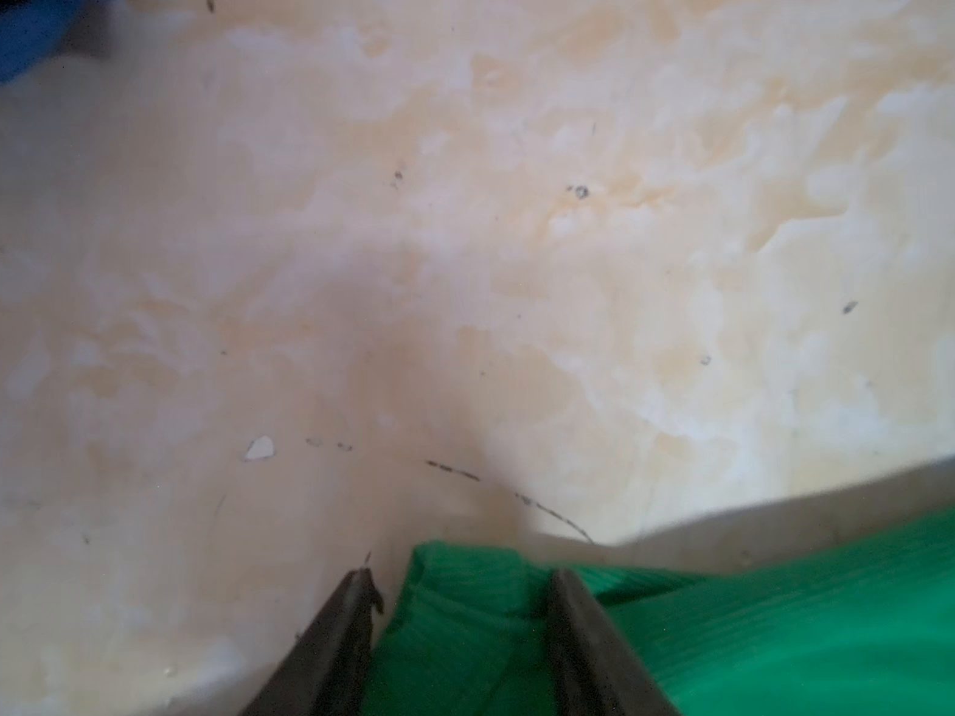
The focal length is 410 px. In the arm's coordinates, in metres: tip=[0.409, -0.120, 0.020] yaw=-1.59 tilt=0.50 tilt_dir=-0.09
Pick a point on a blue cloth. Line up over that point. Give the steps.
Blue cloth: at (26, 36)
Going straight down, the gripper lands at: (451, 586)
Error right in the picture ≈ -0.086 m
Error up in the picture ≈ 0.111 m
Picture right, in the arm's axes = (cos(yaw), sin(yaw)) = (cos(-1.59), sin(-1.59)) = (-0.019, -1.000)
Picture up, in the arm's axes = (-sin(yaw), cos(yaw)) = (1.000, -0.019)
Move = error right × picture right + error up × picture up = -0.086 × (-0.019, -1.000) + 0.111 × (1.000, -0.019) = (0.113, 0.084) m
Target = tip + move = (0.409, -0.120) + (0.113, 0.084) = (0.522, -0.036) m
Distance to move = √(0.113² + 0.084²) = 0.141 m
Lined up before the move (within 0.02 m)? 0.141 ≥ 0.02, so no
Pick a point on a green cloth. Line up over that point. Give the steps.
Green cloth: at (882, 632)
Going straight down, the gripper lands at: (451, 586)
Error right in the picture ≈ 0.101 m
Error up in the picture ≈ -0.009 m
Picture right, in the arm's axes = (cos(yaw), sin(yaw)) = (cos(-1.59), sin(-1.59)) = (-0.019, -1.000)
Picture up, in the arm's axes = (-sin(yaw), cos(yaw)) = (1.000, -0.019)
Move = error right × picture right + error up × picture up = 0.101 × (-0.019, -1.000) + (-0.009) × (1.000, -0.019) = (-0.011, -0.101) m
Target = tip + move = (0.409, -0.120) + (-0.011, -0.101) = (0.398, -0.221) m
Distance to move = √((-0.011)² + (-0.101)²) = 0.102 m
Lined up before the move (within 0.02 m)? 0.102 ≥ 0.02, so no
